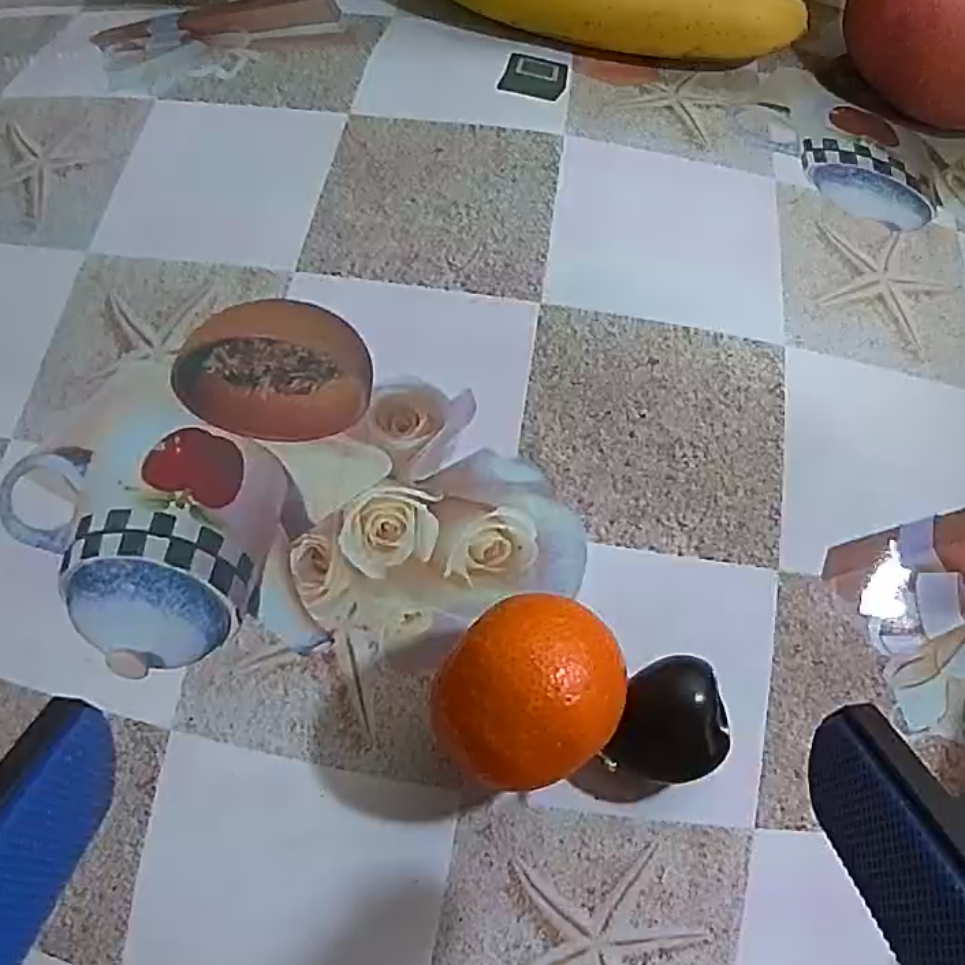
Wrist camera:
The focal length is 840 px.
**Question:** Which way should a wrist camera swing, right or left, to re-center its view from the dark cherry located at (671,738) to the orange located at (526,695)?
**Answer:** left

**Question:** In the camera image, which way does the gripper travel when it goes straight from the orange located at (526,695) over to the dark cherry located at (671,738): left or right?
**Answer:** right

